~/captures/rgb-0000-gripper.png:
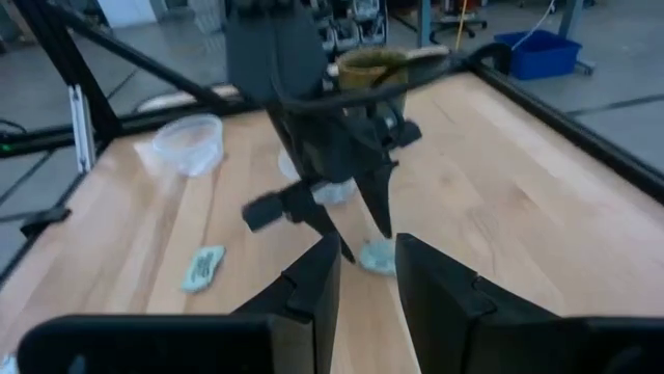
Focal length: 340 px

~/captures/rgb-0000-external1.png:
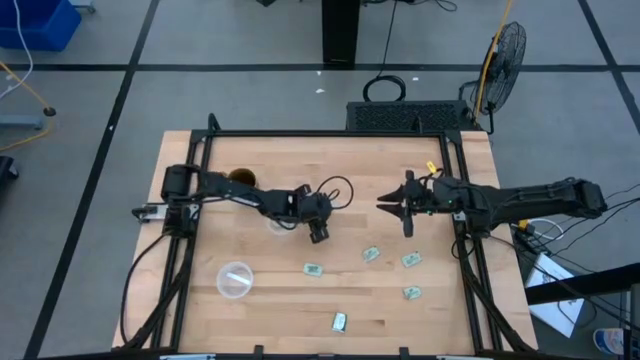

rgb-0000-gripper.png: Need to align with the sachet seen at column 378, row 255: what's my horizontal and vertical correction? Shift 0.034 m right and 0.127 m down.
